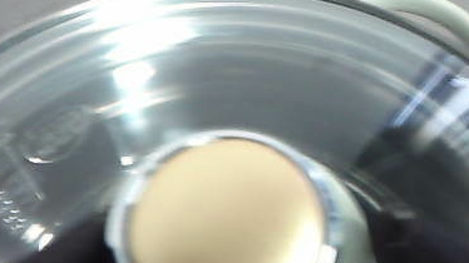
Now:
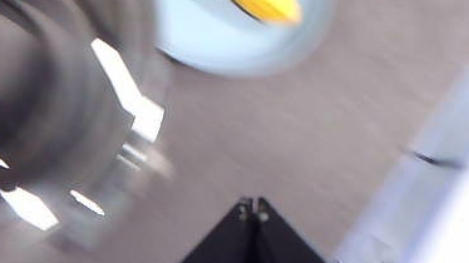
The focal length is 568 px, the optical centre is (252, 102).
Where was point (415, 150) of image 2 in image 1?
out of view
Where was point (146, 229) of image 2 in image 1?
out of view
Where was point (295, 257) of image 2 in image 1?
on the gripper
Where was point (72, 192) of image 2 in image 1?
out of view
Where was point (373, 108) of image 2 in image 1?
out of view
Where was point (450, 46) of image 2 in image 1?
out of view
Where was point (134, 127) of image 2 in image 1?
out of view
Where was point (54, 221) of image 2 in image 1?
out of view
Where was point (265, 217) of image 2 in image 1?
on the gripper
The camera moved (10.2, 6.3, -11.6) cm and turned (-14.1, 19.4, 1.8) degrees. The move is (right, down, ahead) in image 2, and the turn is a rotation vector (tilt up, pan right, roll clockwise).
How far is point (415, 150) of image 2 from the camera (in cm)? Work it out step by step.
In image 1: out of view, so can't triangulate
Depth by eye ≈ 49.0 cm
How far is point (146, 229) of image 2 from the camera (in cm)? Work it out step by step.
In image 1: out of view, so can't triangulate
Depth by eye ≈ 40.5 cm
